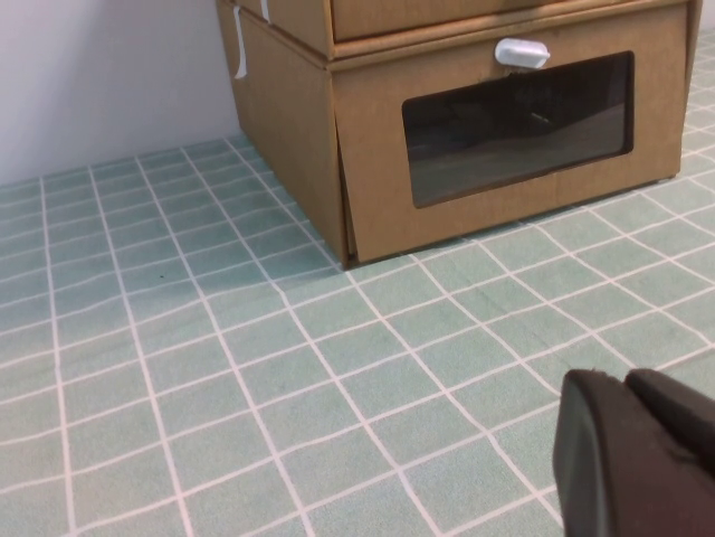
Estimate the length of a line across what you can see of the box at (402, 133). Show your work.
Physical span: about 39.4 cm
Opposite edges: (245, 133), (682, 133)
Apparent span = 682 - 245 = 437 px
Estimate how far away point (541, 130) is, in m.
0.48
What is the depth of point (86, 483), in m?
0.33
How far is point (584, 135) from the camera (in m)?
0.50
